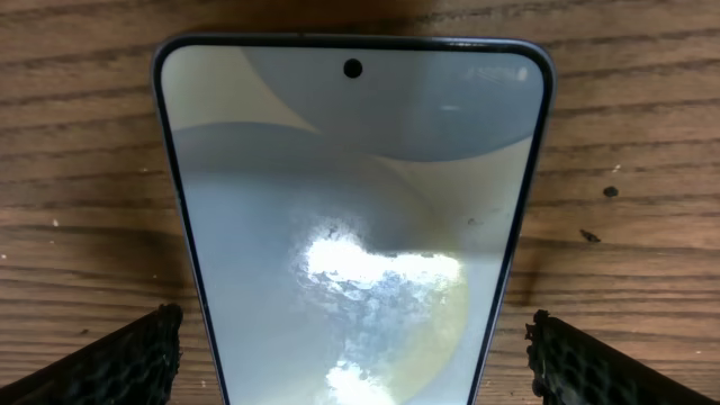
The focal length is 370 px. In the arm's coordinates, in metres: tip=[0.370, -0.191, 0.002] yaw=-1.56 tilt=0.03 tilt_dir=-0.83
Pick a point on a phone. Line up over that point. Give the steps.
Phone: at (353, 141)
Spot straight below the gripper: (357, 331)
Error right in the image ~ -0.001 m
Error up in the image ~ 0.051 m
Image right, in the arm's axes = (cos(yaw), sin(yaw)) = (cos(-1.56), sin(-1.56)) = (0.011, -1.000)
Image up, in the arm's axes = (-sin(yaw), cos(yaw)) = (1.000, 0.011)
Move = error right * image right + error up * image up = -0.001 * (0.011, -1.000) + 0.051 * (1.000, 0.011) = (0.051, 0.002) m
New position = tip + move = (0.370, -0.191) + (0.051, 0.002) = (0.421, -0.189) m
Length of the move = sqrt(0.051**2 + 0.002**2) = 0.051 m
Lined up already (within 0.02 m)? 0.051 >= 0.02, so no
